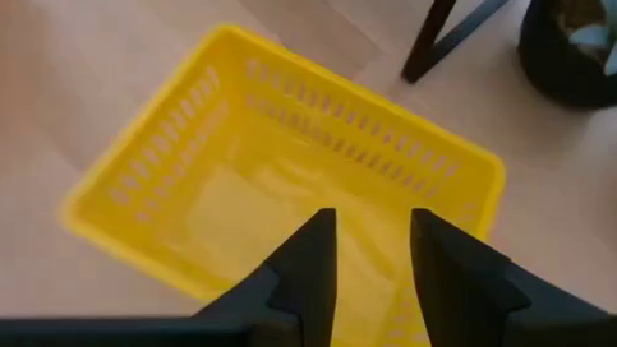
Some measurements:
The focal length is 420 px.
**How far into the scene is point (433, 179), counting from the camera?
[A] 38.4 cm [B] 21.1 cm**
B

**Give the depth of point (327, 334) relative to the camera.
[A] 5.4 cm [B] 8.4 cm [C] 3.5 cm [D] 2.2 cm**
B

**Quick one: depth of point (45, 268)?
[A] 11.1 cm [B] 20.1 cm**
B

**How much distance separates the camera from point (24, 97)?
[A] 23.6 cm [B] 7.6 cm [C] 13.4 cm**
A

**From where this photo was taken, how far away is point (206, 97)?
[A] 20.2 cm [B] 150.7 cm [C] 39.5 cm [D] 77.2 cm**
A

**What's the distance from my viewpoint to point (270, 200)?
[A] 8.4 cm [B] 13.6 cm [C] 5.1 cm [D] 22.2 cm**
D

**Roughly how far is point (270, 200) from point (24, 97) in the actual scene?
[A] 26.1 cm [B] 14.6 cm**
B

